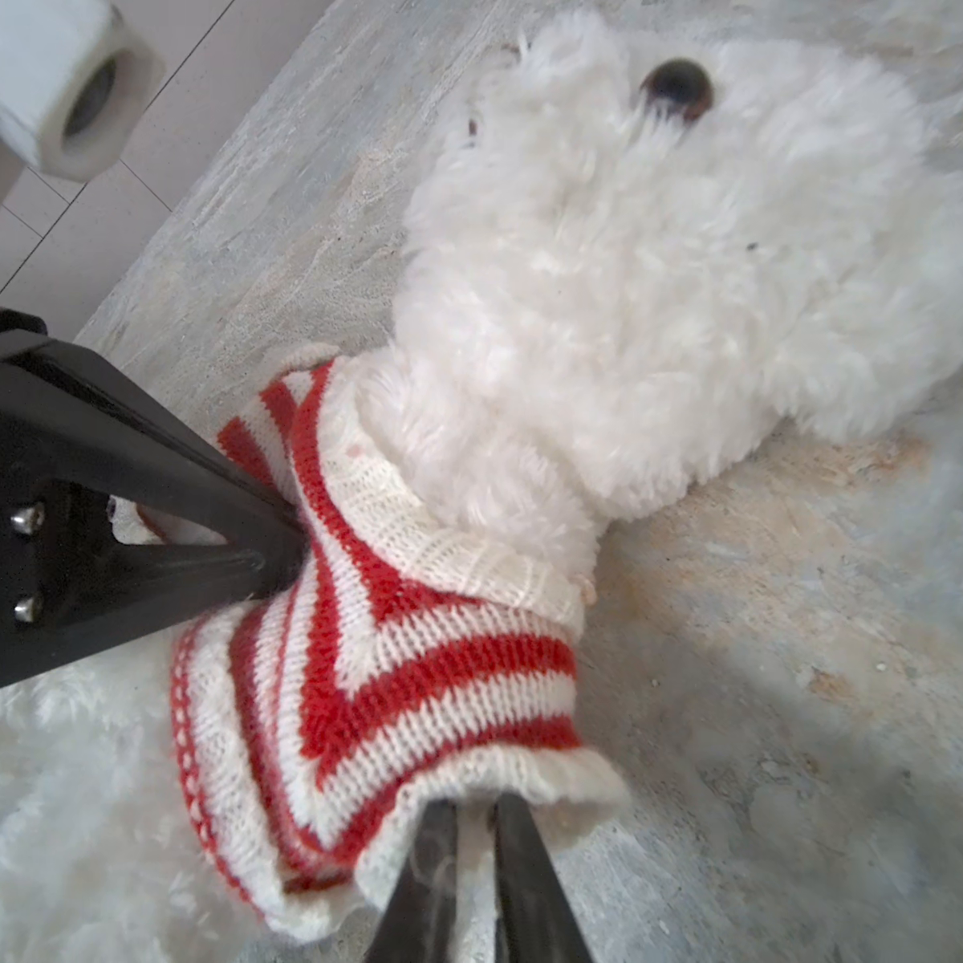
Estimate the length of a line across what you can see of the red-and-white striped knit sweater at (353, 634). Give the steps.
Real span ≈ 8.7 cm
Edges: (172, 708), (538, 561)
Span in the image = √((538 - 172)² + (708 - 561)²) = 394 px
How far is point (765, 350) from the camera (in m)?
0.12
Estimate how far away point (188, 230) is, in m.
0.45
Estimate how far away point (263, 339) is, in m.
0.32
